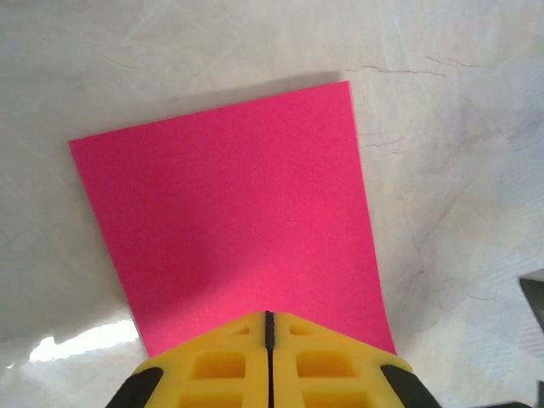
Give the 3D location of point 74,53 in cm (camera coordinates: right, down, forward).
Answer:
(-4.5, -3.5, 7.7)

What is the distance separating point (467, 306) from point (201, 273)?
0.782 ft

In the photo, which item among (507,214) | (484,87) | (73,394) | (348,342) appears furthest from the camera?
(507,214)

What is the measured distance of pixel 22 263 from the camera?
8.1 centimetres

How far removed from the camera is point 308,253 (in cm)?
13.2

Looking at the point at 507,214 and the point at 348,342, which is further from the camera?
the point at 507,214

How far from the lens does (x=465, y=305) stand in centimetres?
25.2

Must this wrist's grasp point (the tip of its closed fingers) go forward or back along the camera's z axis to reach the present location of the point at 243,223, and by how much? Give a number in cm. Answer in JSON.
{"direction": "forward", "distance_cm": 1.9}

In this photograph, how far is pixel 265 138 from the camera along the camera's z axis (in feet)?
0.367

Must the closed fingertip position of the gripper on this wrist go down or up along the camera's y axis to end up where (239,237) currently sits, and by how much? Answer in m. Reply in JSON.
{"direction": "up", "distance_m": 0.024}

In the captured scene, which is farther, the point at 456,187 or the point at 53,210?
the point at 456,187

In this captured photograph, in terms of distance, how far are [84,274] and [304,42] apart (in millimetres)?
100

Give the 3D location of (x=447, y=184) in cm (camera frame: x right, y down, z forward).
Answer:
(10.5, -1.2, 19.4)

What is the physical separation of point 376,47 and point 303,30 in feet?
0.128

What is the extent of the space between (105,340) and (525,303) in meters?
0.411

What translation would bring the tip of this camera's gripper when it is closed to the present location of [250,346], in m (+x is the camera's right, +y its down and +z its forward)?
(-0.004, -0.005, -0.021)

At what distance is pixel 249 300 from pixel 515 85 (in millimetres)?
227

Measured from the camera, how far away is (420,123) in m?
0.165

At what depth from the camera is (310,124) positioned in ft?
0.399

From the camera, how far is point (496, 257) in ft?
0.880

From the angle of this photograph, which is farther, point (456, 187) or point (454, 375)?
point (454, 375)

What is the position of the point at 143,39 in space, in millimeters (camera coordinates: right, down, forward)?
(-32, -43, 85)

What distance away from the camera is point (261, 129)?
4.34 inches

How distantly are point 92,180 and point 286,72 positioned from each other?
0.070 m

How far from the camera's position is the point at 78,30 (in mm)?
77

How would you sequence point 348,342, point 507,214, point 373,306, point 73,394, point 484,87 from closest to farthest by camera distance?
point 348,342 → point 73,394 → point 373,306 → point 484,87 → point 507,214

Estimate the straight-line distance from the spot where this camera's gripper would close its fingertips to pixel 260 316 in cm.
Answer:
1.0
